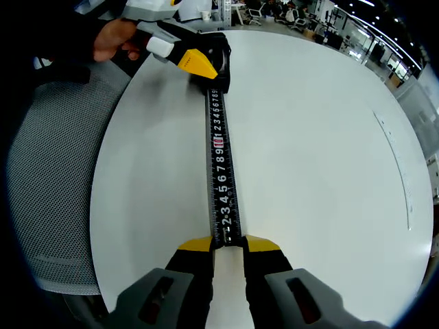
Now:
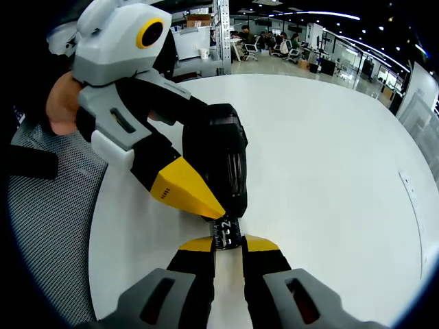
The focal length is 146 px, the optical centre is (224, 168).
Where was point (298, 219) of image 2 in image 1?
[266, 100]
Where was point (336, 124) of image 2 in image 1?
[312, 65]
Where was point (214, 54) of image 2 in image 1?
[215, 16]
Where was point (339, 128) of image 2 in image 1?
[314, 68]
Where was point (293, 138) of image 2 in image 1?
[269, 65]
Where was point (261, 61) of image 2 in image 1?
[265, 26]
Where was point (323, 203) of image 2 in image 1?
[287, 97]
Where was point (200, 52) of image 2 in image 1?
[202, 14]
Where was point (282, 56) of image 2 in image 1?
[287, 24]
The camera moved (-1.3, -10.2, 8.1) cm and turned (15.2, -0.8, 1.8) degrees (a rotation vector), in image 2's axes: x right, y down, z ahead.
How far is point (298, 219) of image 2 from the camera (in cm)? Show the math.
Same point in image 1: (266, 100)
Lens distortion: too large to triangulate
Depth ≈ 13.0 cm
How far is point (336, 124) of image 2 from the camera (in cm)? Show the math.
Same point in image 1: (312, 65)
Lens distortion: too large to triangulate
Depth ≈ 22.7 cm
